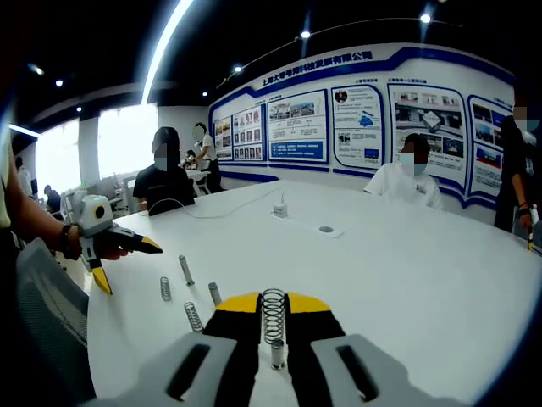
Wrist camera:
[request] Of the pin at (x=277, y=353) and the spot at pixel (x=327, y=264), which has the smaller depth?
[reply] The pin at (x=277, y=353)
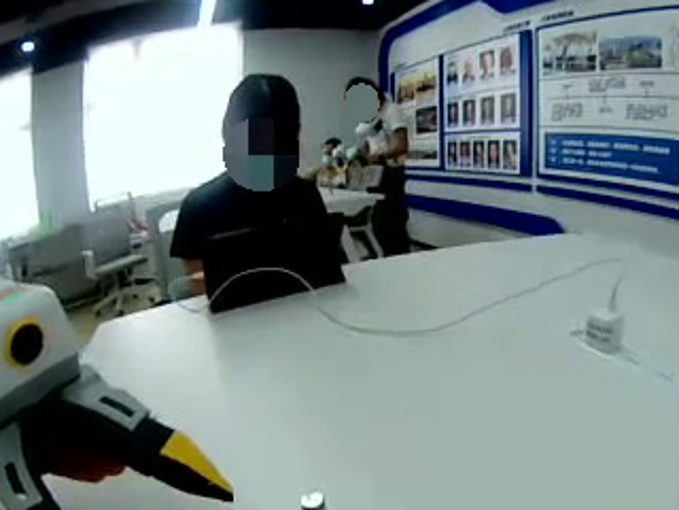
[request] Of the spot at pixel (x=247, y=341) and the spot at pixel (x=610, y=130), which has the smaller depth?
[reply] The spot at pixel (x=247, y=341)
